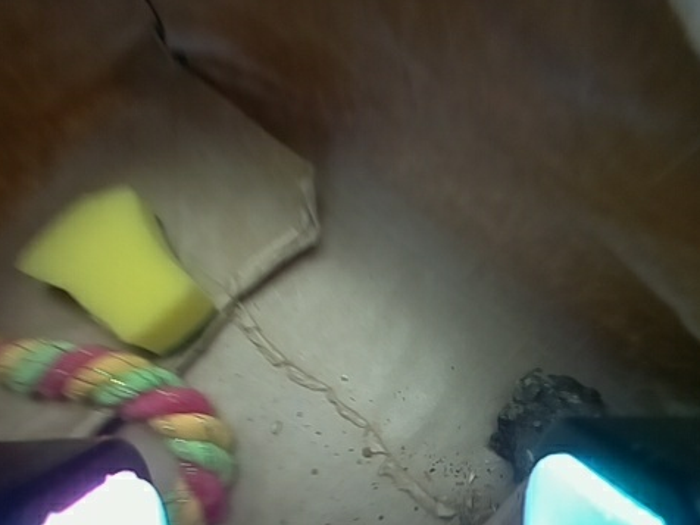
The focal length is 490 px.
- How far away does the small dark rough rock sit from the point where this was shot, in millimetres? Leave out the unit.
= 140
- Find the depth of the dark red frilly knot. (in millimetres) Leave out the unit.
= not in this picture
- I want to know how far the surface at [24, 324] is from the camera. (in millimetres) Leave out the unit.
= 168
